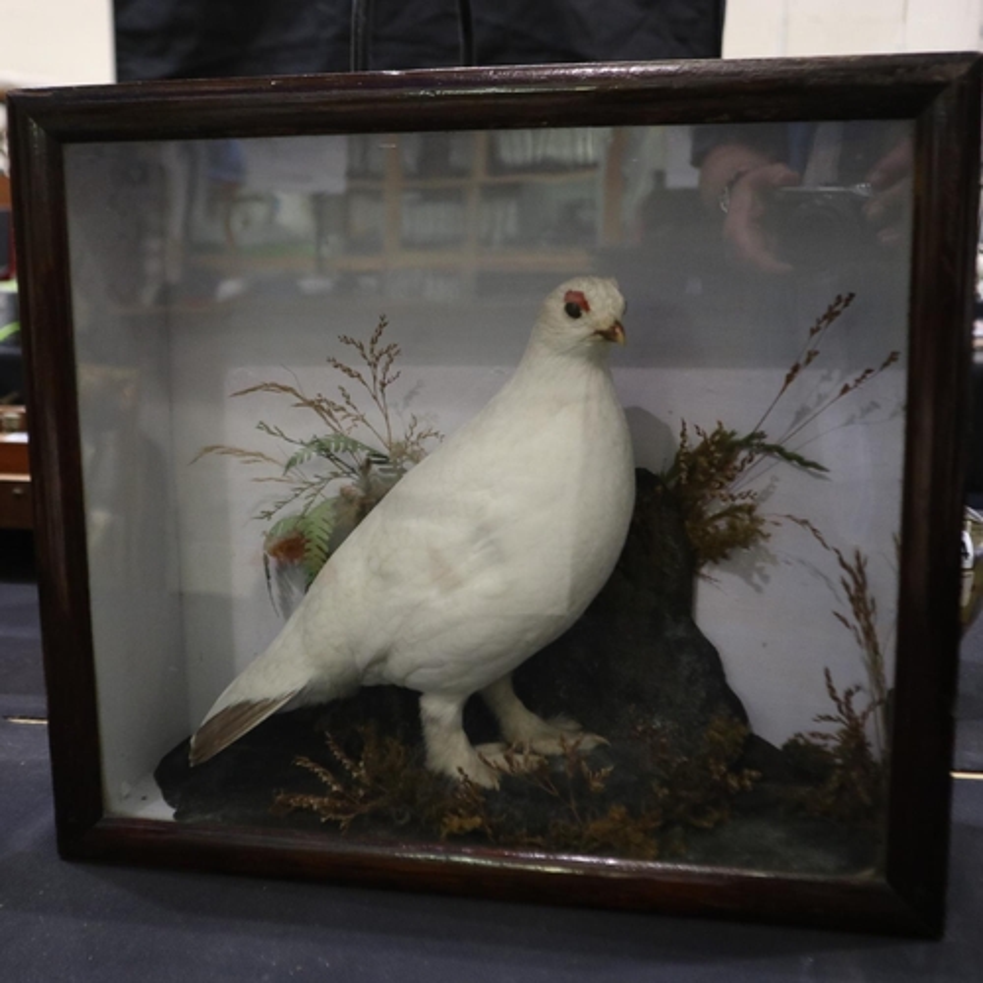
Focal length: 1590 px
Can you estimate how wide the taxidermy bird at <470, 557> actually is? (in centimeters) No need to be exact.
Something like 16cm.
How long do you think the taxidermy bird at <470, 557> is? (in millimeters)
It measures roughly 307mm.
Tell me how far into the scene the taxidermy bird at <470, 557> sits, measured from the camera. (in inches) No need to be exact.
Around 31in.
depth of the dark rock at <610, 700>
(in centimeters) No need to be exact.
That's 80cm.
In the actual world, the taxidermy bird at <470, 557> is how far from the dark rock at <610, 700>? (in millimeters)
Just about 105mm.
